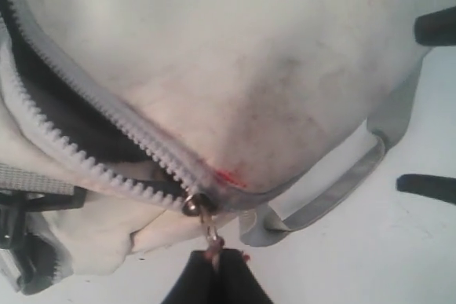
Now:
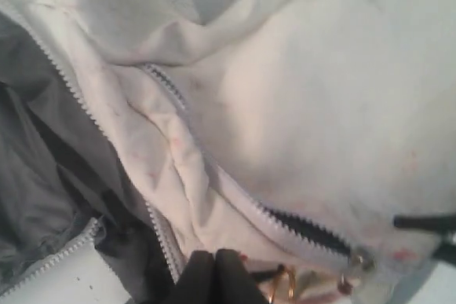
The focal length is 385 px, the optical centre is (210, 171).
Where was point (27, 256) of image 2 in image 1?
out of view
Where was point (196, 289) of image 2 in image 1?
on the gripper
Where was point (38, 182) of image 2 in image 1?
out of view
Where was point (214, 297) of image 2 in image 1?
on the gripper
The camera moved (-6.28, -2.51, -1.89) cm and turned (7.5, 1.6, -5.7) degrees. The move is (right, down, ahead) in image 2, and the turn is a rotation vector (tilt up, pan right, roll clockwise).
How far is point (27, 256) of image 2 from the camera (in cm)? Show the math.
Same point in image 1: out of view, so can't triangulate
Depth by eye: about 24.9 cm
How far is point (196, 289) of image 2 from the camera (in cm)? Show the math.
Same point in image 1: it moves with the camera, so can't triangulate
Depth by eye: about 9.0 cm
